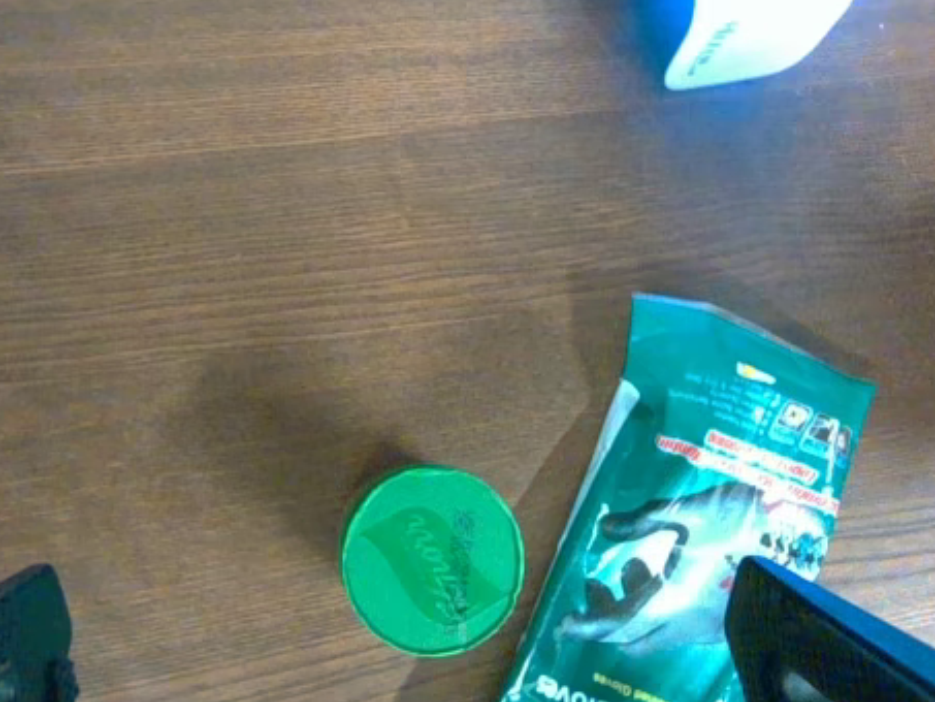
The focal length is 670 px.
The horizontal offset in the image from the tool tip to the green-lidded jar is 0.4in right.
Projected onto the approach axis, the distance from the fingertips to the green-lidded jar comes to 4.7in.
